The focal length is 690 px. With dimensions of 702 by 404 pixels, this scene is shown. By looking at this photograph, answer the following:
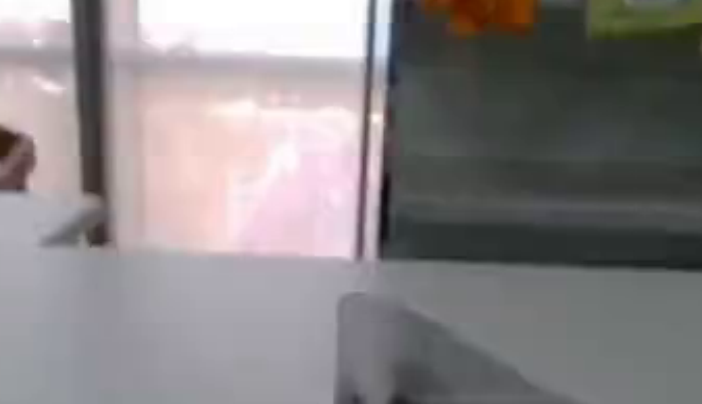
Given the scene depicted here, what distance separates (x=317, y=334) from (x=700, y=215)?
3.094ft

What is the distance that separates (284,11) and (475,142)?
0.566 meters

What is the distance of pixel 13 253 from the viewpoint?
602 mm

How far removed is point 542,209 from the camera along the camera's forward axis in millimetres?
1162

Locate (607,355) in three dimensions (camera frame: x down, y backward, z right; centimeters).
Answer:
(10.3, -45.8, 17.1)

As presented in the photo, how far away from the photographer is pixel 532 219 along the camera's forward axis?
1.168 meters

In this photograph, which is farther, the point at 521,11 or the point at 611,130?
the point at 611,130

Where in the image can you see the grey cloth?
(386, 357)

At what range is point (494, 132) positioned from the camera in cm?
153.6

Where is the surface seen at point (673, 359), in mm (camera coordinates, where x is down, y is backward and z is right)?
(105, -457, 216)

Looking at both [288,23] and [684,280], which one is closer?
[684,280]

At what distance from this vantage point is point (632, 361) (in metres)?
0.450

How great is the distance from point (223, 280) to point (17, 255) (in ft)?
0.640

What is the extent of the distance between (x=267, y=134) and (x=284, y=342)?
133.6 centimetres

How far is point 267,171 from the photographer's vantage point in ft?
5.802

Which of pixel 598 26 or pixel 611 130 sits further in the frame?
pixel 611 130

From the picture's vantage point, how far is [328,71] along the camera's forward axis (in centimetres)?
170.9

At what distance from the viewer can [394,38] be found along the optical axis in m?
1.031
